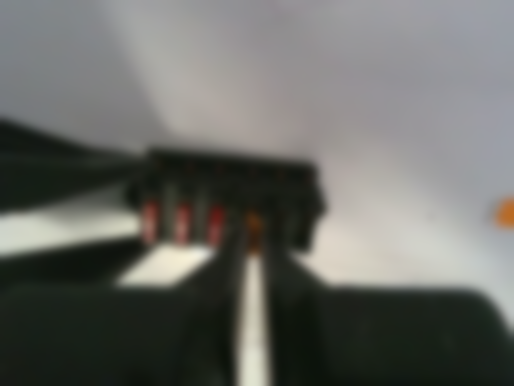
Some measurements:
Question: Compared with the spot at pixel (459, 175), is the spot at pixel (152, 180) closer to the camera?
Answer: yes

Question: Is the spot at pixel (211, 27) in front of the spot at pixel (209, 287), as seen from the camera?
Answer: no

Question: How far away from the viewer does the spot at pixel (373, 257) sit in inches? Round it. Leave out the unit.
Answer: 8

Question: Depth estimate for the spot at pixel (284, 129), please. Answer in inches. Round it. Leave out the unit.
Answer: 7

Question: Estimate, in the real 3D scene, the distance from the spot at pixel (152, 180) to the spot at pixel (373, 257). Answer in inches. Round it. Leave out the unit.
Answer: 6

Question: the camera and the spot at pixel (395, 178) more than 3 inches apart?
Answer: yes

